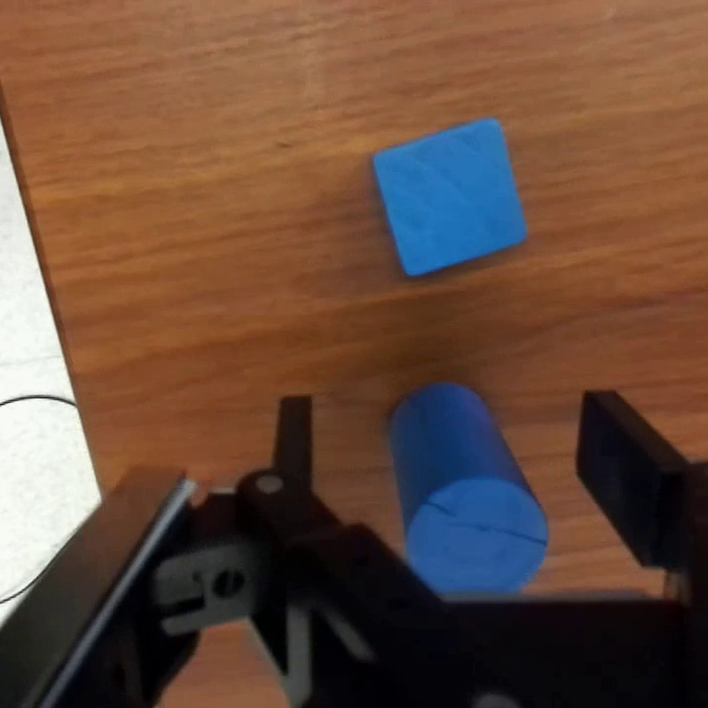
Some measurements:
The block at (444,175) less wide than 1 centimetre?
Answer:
No.
